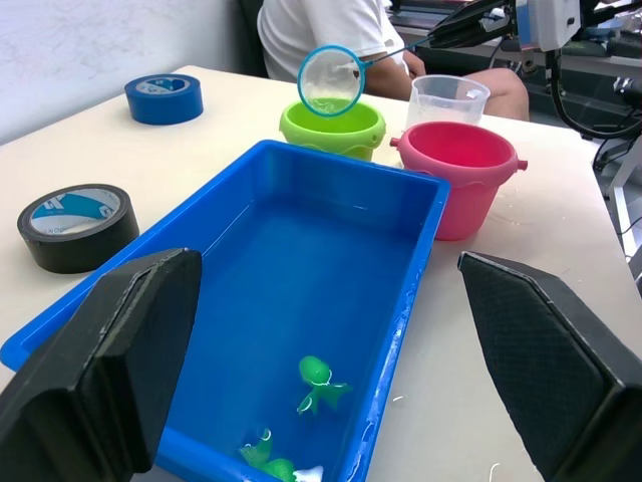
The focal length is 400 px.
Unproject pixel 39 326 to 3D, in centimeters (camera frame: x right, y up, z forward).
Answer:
(-15.8, -4.9, 21.9)

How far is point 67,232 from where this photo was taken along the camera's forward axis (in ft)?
1.268

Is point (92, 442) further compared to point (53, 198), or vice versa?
point (53, 198)

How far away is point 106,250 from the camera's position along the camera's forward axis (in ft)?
1.147

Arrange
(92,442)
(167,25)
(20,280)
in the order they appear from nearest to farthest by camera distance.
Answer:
(92,442) < (20,280) < (167,25)

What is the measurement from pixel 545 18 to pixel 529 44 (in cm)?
2.1

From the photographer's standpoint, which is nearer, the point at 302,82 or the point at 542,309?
the point at 542,309

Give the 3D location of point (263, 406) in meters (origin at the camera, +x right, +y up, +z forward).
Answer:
(-0.036, -0.106, 0.249)

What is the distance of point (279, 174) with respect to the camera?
1.365 ft

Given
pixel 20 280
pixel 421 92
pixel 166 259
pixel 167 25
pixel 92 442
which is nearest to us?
pixel 92 442

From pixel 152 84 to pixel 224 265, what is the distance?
471mm

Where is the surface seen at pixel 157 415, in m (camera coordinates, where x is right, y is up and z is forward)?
(-0.029, -0.032, 0.070)

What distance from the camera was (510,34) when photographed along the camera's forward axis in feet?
1.070

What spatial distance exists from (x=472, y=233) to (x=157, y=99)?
1.668ft

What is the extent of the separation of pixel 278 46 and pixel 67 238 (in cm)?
82.4

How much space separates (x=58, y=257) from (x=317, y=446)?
27.0 centimetres

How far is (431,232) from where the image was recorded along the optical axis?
0.960 feet

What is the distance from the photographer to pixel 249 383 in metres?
0.261

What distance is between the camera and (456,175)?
0.360 meters

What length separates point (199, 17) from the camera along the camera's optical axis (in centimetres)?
89.5

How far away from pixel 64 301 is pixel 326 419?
0.173 m

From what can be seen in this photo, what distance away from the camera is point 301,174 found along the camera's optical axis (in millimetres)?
406

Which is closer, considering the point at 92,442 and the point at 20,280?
the point at 92,442
